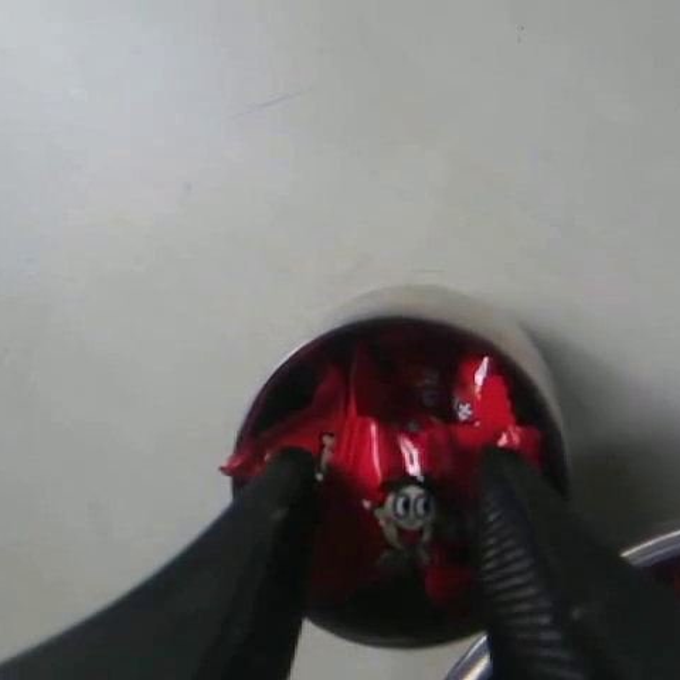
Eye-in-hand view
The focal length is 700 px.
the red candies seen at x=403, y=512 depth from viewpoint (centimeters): 12.8
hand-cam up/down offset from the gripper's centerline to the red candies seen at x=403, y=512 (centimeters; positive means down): 0.7
